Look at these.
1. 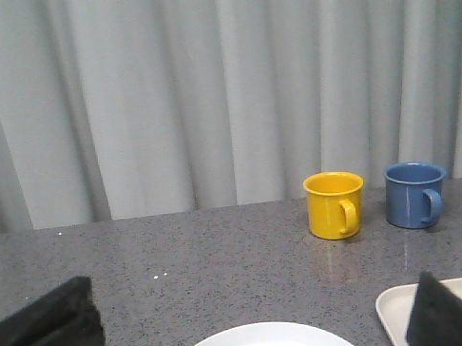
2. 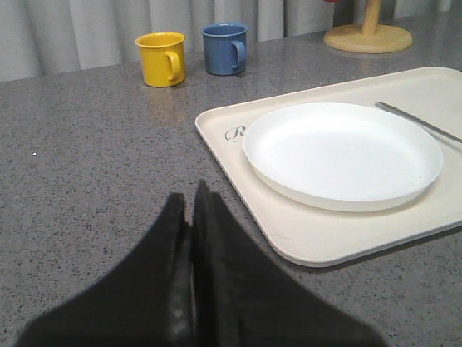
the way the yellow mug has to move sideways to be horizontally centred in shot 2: right.
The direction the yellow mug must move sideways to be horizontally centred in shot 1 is left.
